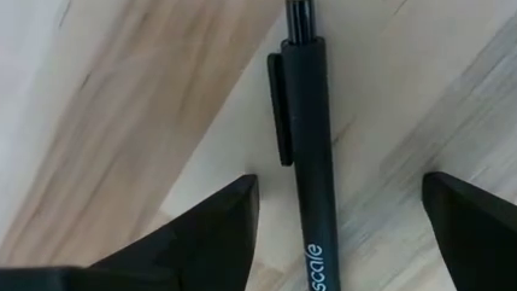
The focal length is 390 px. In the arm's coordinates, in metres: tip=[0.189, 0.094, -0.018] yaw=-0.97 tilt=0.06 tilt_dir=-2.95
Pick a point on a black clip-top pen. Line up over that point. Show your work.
Black clip-top pen: at (298, 64)
Spot straight below the gripper: (342, 191)
Offset right in the picture ≈ -0.012 m
Offset up in the picture ≈ 0.039 m
Picture right, in the arm's axes = (cos(yaw), sin(yaw)) = (cos(-0.97), sin(-0.97)) = (0.565, -0.825)
Picture up, in the arm's axes = (-sin(yaw), cos(yaw)) = (0.825, 0.565)
Move = offset right × picture right + offset up × picture up = -0.012 × (0.565, -0.825) + 0.039 × (0.825, 0.565) = (0.025, 0.032) m
New position = tip + move = (0.189, 0.094) + (0.025, 0.032) = (0.214, 0.126) m
Length of the move = √(0.025² + 0.032²) = 0.041 m
Lined up before the move (within 0.02 m)? 0.041 ≥ 0.02, so no
